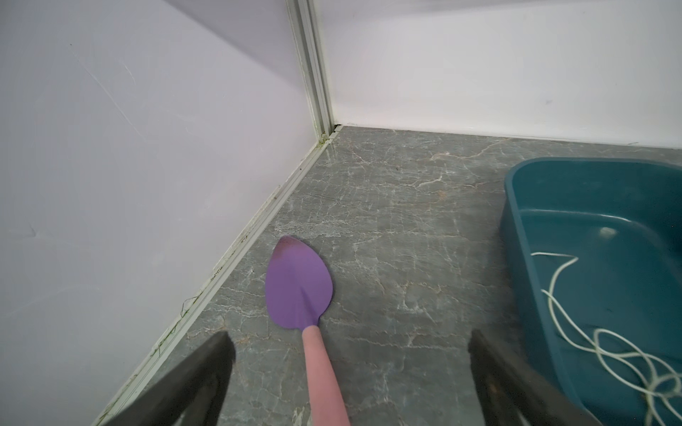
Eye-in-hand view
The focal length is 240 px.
distance gripper fingertips→the purple spatula @ 299,289, in inches?
Answer: 6.8
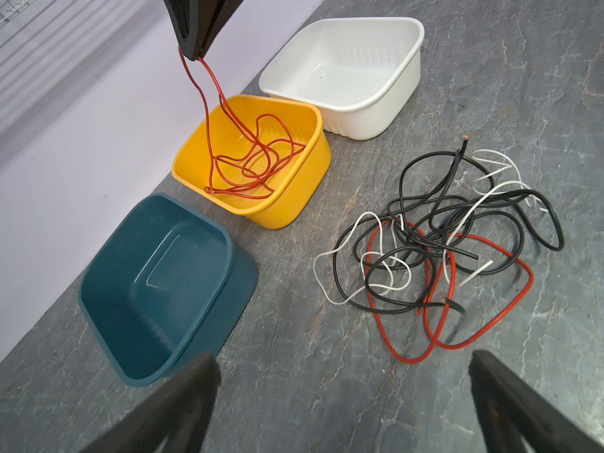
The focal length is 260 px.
distance gripper fingertips→the deep teal plastic tub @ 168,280, in inches?
Answer: 14.9
